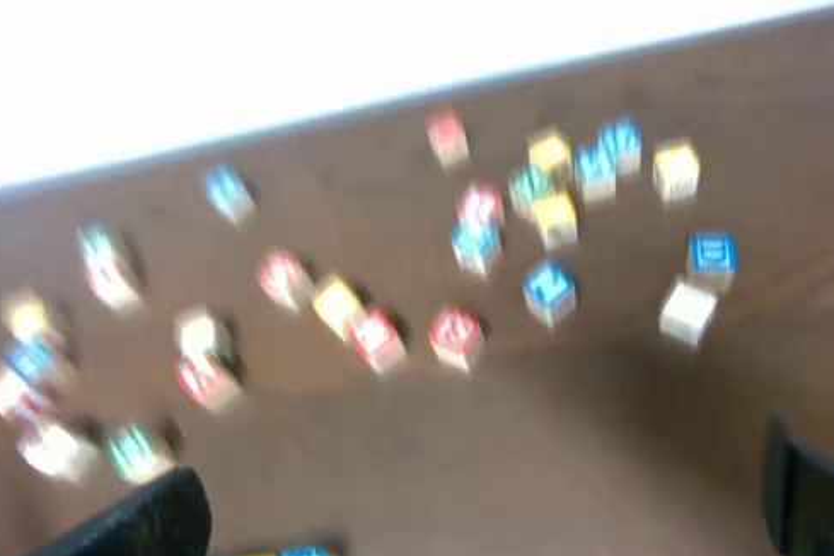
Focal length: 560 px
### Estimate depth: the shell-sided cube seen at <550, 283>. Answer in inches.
17.1 inches

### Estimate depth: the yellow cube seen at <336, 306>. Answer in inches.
18.1 inches

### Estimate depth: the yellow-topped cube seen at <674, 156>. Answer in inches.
19.0 inches

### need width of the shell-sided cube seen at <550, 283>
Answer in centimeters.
4.3 centimeters

